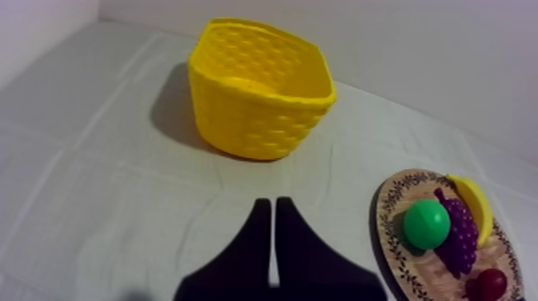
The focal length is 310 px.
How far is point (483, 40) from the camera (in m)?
0.628
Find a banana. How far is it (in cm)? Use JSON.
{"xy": [469, 191], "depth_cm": 48.4}
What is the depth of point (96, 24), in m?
0.645
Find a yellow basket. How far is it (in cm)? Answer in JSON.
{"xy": [249, 114], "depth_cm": 36.3}
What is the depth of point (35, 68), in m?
0.446
